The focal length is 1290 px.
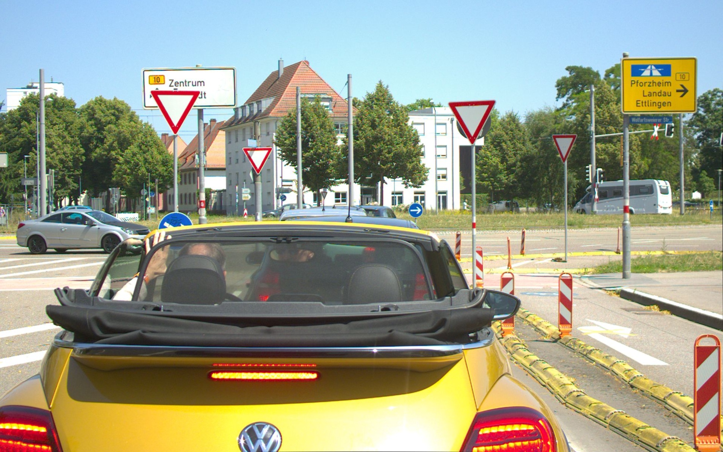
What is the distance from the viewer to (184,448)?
11.0 ft

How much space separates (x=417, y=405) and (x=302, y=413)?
0.31 metres

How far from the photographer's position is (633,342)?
1464cm

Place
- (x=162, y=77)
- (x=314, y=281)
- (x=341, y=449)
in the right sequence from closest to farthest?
(x=341, y=449) → (x=314, y=281) → (x=162, y=77)

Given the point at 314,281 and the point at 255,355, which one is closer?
the point at 255,355

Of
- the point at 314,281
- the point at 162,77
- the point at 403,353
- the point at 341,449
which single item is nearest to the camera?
the point at 341,449

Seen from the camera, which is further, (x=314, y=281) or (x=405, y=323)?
(x=314, y=281)

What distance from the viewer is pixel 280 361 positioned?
3.67m

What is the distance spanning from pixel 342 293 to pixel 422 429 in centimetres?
126

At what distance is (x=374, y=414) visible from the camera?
11.3ft

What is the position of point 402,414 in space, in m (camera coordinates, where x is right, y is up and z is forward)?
(0.12, -0.51, 3.43)

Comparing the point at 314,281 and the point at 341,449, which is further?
the point at 314,281

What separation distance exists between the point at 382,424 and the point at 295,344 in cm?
38

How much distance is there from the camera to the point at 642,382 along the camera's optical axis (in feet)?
35.1

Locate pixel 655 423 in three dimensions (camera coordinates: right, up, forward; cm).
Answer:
(211, -143, 916)

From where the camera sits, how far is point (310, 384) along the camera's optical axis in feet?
11.1

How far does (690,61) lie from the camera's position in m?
25.5

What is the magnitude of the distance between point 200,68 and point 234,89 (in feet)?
2.56

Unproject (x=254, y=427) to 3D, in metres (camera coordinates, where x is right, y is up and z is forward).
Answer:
(-0.27, -0.53, 3.36)

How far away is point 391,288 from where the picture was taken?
183 inches

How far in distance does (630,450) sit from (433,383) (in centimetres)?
503

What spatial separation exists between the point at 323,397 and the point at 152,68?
22199mm

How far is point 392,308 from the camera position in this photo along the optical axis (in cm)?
463
